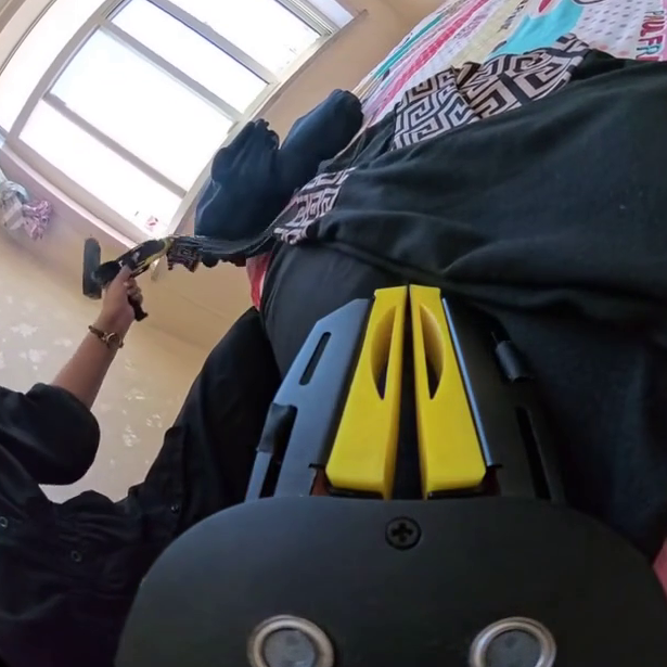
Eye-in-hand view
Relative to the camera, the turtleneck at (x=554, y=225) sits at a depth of 3.2 in.
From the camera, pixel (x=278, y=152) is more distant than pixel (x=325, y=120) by 4.2 in.
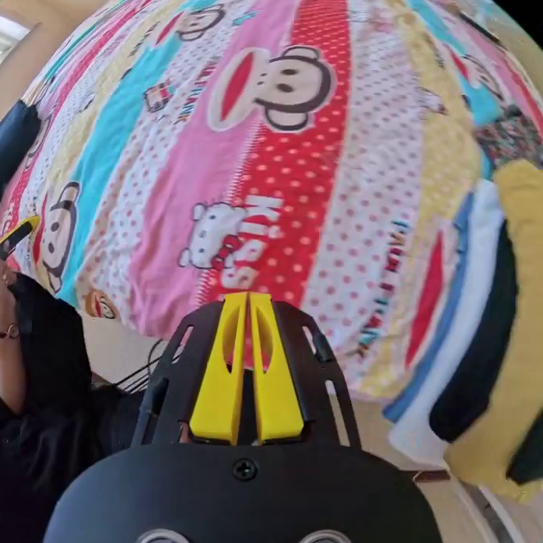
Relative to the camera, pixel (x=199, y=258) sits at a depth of 8.6 in.
